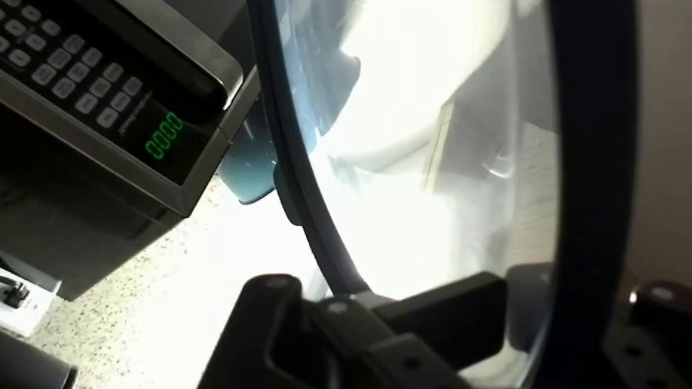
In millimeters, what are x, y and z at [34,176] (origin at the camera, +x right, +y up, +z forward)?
(-253, 14, 474)

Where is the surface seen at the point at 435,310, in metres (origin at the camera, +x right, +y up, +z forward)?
(0.020, -0.026, 0.121)

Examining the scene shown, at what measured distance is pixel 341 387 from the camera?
0.102 metres

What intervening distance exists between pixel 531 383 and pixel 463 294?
0.039 metres

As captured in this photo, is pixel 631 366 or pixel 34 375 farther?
pixel 34 375

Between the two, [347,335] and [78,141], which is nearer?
[347,335]

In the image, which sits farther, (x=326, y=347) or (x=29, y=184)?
(x=29, y=184)

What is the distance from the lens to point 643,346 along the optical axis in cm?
9.4

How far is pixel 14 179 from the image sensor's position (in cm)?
48.1

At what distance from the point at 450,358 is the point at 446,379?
0.113 ft

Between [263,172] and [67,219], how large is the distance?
0.749 feet

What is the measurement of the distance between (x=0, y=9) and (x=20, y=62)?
0.122 ft

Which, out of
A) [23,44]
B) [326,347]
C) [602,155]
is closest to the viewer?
[602,155]

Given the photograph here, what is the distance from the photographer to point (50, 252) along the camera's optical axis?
557 mm

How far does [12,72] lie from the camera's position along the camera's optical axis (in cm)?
39.1

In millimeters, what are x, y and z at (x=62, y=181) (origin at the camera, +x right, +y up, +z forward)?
(-229, 10, 471)

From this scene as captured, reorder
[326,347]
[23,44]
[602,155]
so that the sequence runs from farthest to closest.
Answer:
[23,44] > [326,347] > [602,155]

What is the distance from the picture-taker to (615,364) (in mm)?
89

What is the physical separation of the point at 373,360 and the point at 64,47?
397 mm

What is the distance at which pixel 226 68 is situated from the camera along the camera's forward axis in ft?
1.496

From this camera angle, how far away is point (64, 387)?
0.428m

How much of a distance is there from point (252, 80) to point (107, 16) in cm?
12.4

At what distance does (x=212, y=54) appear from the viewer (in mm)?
451
